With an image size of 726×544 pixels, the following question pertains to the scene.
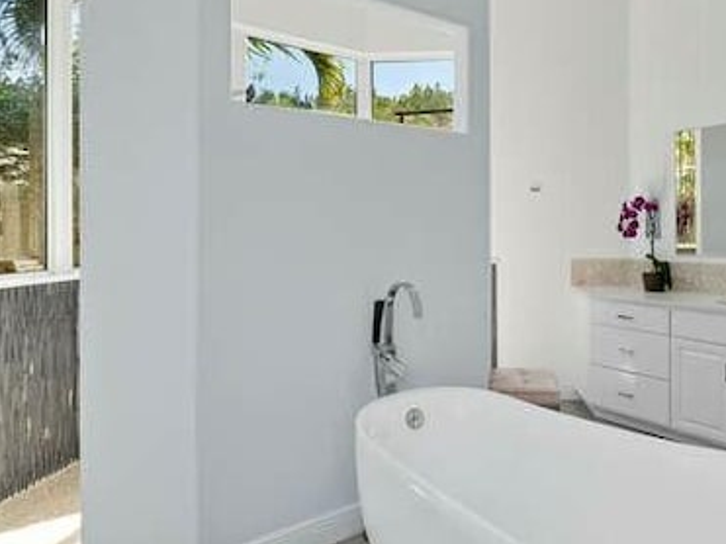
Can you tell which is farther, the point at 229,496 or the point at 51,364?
the point at 51,364

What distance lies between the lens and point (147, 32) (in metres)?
2.67

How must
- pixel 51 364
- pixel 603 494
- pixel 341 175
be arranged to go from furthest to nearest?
pixel 51 364, pixel 341 175, pixel 603 494

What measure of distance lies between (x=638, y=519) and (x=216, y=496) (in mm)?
1349

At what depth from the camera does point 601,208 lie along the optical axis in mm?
4911

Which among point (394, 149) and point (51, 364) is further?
point (51, 364)

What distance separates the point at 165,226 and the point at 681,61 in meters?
3.26

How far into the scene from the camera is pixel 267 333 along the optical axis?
2.85 meters

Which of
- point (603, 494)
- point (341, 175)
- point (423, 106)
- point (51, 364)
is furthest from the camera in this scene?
point (423, 106)

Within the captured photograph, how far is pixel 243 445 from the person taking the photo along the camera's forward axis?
2.81 m

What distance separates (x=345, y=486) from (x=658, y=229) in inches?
104

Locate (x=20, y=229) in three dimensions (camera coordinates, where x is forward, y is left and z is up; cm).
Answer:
(392, 156, 20)

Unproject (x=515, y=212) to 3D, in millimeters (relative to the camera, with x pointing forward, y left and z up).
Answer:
(5083, -983, 384)

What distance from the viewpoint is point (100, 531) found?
275 centimetres

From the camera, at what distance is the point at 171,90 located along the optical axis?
264 centimetres

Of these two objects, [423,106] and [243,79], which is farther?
[423,106]

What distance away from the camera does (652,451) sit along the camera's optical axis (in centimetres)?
228

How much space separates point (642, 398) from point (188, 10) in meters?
2.95

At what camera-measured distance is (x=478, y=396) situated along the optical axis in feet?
9.04

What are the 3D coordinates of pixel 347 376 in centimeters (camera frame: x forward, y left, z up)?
(309, 5, -39)

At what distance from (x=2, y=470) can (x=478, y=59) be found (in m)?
2.68

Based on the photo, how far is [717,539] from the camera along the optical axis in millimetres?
2093

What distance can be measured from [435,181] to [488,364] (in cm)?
86
